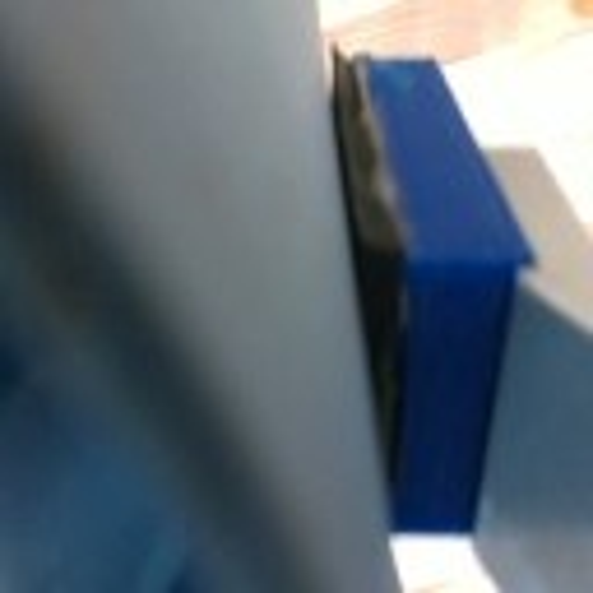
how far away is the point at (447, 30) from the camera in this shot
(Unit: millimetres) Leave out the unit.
352
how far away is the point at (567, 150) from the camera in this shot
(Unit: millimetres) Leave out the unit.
384
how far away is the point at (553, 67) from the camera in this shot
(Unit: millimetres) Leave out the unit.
363
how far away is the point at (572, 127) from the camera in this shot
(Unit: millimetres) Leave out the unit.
378
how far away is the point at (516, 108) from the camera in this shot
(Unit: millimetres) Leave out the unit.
371
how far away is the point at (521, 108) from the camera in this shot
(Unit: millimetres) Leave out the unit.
372
